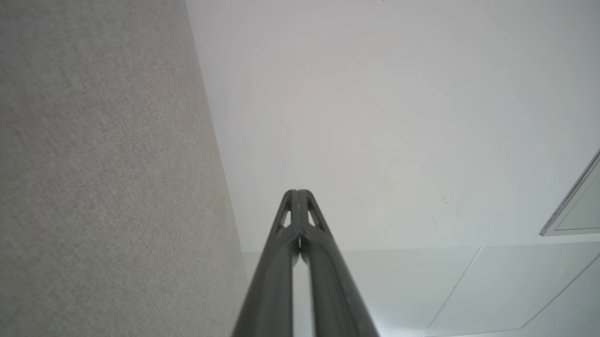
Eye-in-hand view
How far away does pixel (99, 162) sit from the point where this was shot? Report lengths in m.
I'd say 0.151 m.
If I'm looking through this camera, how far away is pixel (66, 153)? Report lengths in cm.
I'd say 13.1 cm.
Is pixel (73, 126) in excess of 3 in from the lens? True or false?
True
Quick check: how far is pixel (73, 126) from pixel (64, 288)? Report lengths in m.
Estimated: 0.098 m.
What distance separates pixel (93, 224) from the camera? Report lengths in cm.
Depth: 14.5 cm.
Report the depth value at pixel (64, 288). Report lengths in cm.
Estimated at 12.6 cm.
